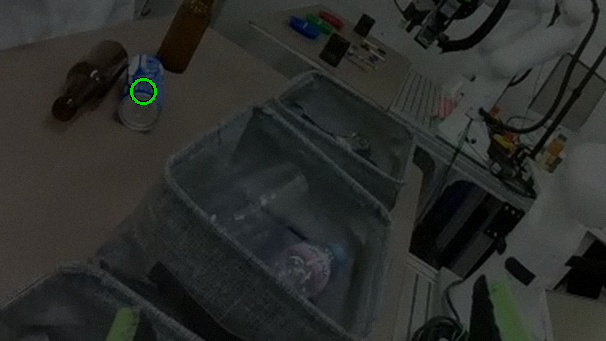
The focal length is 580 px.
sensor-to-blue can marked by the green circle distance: 27.2 inches
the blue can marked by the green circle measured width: 2.0 inches
